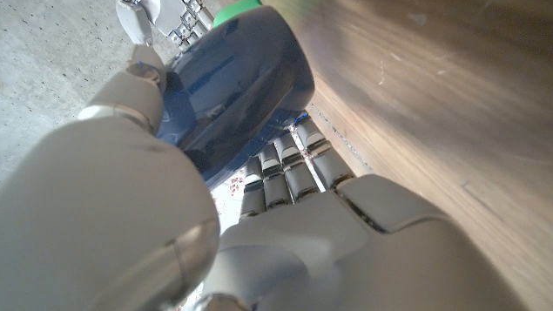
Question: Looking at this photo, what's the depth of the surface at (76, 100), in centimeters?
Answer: 72 centimeters

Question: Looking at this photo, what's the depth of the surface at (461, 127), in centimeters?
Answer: 9 centimeters

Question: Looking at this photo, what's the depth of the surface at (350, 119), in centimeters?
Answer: 22 centimeters

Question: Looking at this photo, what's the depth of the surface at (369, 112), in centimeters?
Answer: 17 centimeters

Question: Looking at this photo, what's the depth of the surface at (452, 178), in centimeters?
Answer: 12 centimeters

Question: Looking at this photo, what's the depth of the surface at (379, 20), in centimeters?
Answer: 10 centimeters

